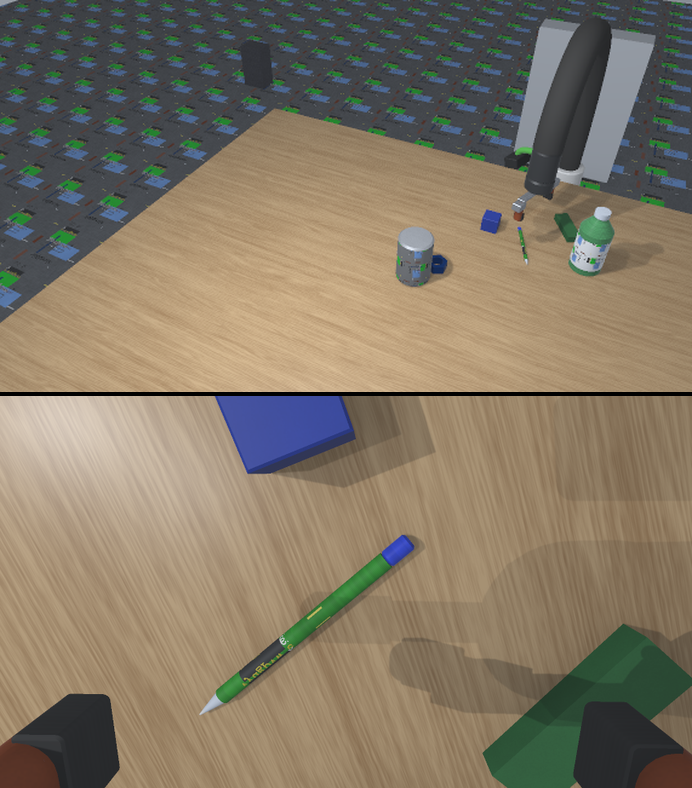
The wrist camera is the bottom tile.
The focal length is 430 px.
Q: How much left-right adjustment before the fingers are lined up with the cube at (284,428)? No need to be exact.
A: 20 millimeters left.
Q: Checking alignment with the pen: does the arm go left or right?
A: Left.
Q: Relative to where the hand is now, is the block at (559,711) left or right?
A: Right.
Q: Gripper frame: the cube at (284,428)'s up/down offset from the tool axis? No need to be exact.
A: 72 millimeters up.
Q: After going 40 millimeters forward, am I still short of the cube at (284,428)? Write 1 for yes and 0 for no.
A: 1
